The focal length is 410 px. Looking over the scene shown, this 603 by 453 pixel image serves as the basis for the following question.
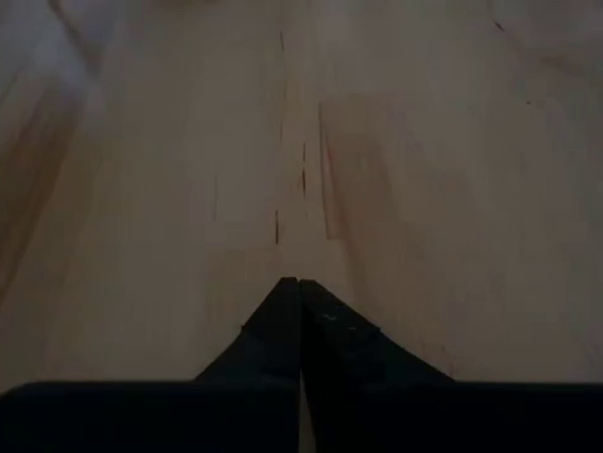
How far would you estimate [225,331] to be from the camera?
11.7 centimetres

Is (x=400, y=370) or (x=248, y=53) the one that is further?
(x=248, y=53)

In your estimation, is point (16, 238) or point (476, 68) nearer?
point (16, 238)

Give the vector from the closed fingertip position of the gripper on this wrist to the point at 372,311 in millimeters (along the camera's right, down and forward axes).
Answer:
(19, 4, 8)

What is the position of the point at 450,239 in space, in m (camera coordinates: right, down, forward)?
(0.046, 0.004, 0.130)

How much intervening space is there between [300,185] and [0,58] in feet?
0.68

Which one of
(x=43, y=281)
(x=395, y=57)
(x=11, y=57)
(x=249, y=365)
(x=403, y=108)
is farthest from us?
(x=11, y=57)

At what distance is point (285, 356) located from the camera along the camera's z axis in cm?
6.5

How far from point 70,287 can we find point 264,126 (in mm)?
95

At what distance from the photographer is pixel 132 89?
0.630 ft

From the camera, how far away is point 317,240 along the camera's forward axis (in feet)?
0.44

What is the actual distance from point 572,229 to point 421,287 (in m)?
0.05

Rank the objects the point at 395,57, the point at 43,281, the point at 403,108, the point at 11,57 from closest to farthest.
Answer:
the point at 43,281 < the point at 403,108 < the point at 395,57 < the point at 11,57

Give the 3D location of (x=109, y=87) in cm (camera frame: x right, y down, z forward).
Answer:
(-9.5, -6.9, 19.5)

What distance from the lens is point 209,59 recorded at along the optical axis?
20.1cm

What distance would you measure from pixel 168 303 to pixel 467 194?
0.341ft

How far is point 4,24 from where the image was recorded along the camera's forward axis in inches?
9.74

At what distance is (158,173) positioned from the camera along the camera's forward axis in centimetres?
15.7

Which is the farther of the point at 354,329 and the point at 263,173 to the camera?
the point at 263,173

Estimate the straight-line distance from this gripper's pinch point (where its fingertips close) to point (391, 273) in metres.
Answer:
0.03

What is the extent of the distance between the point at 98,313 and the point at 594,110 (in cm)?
19.0

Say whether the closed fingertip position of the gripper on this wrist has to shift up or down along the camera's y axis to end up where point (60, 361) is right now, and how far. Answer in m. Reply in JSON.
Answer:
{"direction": "down", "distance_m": 0.020}

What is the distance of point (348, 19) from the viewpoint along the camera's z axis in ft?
0.70

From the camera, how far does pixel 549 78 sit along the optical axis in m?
0.17

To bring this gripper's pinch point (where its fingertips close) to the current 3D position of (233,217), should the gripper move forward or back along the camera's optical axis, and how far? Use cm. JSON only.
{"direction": "forward", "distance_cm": 3.2}

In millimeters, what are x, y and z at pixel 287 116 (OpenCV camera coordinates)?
(-6, -46, 171)

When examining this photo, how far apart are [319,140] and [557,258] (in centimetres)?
8.8
